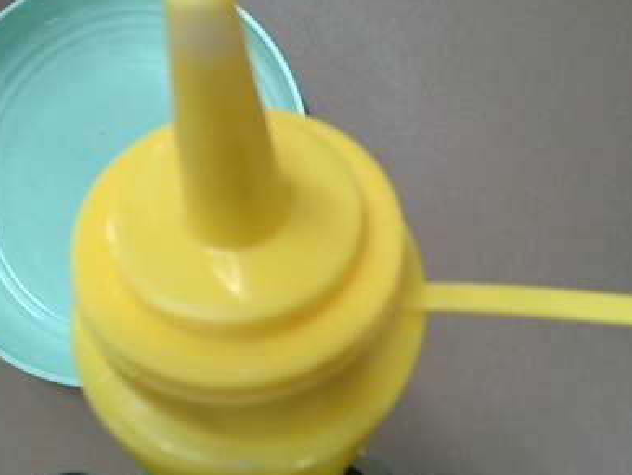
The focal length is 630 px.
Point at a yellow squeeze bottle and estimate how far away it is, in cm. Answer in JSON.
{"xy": [246, 265], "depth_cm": 6.5}
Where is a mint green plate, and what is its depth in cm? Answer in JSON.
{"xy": [59, 85], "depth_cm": 32.4}
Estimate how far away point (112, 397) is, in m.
0.071
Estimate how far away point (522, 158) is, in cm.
29.0
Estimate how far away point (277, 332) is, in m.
0.064
